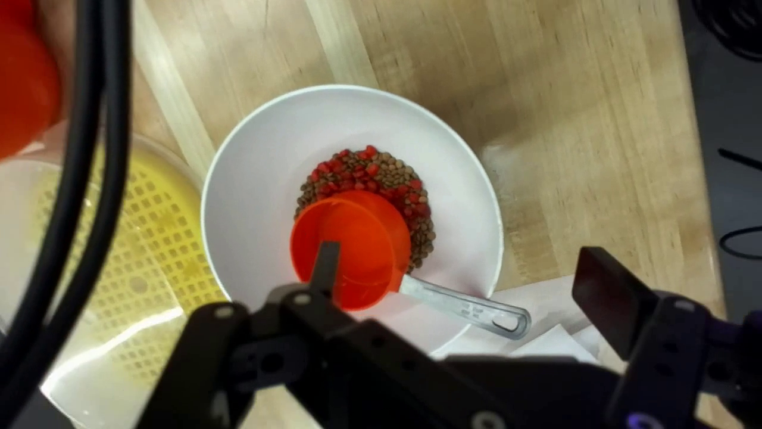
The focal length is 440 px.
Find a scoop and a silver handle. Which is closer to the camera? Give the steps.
Scoop: pixel (353, 218), depth ≈ 28.7 cm
Silver handle: pixel (501, 317), depth ≈ 24.2 cm
Comparison: 24.2 < 28.7
Answer: silver handle
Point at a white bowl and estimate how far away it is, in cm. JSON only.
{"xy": [321, 120], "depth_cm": 25.7}
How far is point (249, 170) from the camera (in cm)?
26.6
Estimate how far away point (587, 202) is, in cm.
29.3
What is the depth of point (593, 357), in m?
0.306
